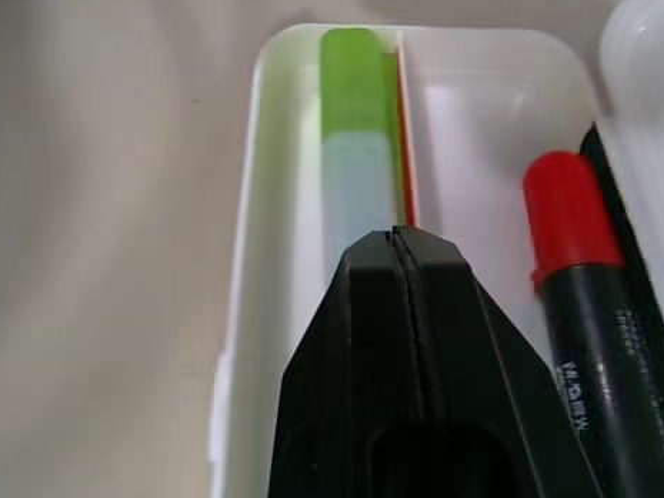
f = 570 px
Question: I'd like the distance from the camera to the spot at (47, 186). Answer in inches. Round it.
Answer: 6

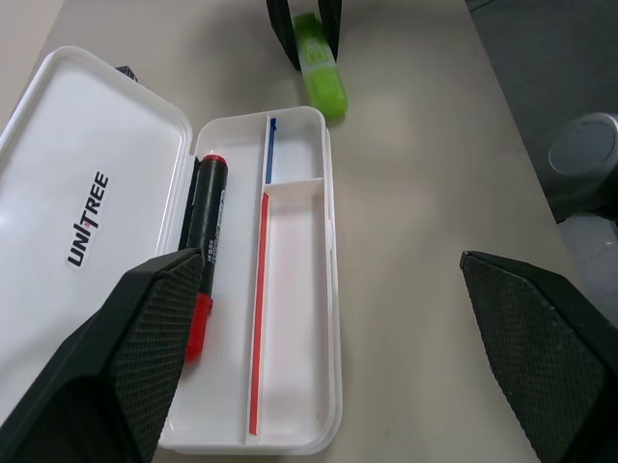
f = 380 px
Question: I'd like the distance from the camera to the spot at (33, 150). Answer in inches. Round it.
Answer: 6

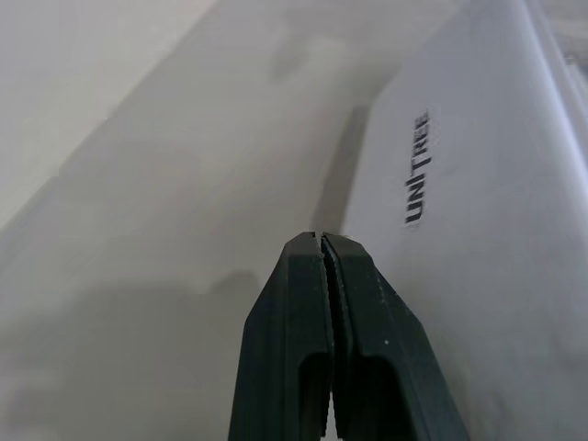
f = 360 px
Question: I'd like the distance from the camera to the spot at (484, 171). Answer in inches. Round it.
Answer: 4

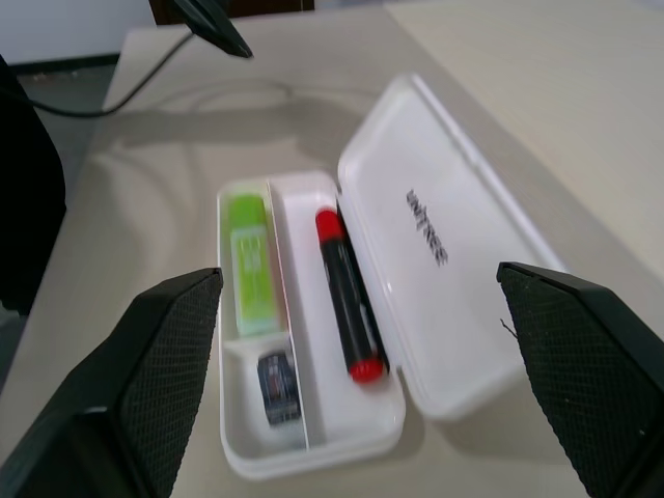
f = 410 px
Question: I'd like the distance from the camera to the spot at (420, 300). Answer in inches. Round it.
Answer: 8

